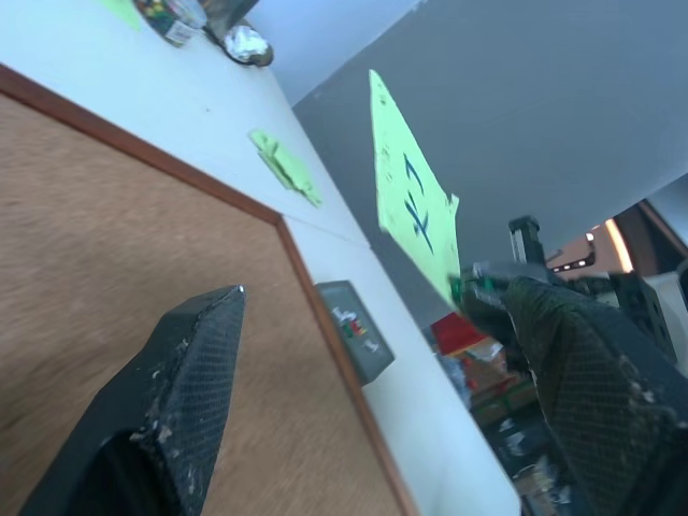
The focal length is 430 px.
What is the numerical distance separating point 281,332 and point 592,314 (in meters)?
0.20

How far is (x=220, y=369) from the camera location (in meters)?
0.09

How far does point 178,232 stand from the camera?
0.719 feet

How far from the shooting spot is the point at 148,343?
0.07 m

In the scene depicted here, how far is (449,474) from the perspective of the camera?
0.39 meters

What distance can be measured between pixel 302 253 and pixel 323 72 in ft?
2.07

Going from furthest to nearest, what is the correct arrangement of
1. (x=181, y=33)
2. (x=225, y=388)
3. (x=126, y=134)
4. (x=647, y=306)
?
(x=181, y=33), (x=126, y=134), (x=647, y=306), (x=225, y=388)

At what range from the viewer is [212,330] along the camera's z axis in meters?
0.08

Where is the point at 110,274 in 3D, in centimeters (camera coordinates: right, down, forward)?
(-9.2, 0.6, 16.3)

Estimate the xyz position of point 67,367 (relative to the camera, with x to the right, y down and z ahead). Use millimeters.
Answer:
(-86, 33, 128)

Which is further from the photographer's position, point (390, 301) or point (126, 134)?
point (390, 301)

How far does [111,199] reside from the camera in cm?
18.9

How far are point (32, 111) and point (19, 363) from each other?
0.389 ft

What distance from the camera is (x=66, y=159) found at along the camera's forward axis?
17.9 cm

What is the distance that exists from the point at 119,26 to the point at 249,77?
11.92 inches

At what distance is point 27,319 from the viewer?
126mm

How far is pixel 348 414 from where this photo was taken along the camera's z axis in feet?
0.88

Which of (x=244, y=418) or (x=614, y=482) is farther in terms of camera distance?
(x=244, y=418)

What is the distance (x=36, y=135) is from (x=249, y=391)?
0.14 m

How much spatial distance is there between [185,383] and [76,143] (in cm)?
17.4

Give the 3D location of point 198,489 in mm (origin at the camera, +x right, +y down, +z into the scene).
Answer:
(-24, 38, 69)

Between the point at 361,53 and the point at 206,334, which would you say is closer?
the point at 206,334

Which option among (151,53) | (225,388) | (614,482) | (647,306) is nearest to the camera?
(614,482)
